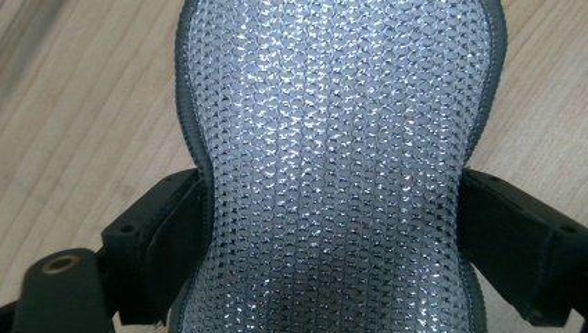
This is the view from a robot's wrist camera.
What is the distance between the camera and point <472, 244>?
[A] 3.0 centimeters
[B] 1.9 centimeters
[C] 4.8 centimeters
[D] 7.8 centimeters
D
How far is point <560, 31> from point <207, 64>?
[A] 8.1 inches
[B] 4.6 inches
B
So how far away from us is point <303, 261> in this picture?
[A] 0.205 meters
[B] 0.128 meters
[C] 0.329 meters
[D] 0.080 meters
D
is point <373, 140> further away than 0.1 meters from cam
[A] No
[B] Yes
A
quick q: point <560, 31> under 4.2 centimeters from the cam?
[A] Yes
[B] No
B
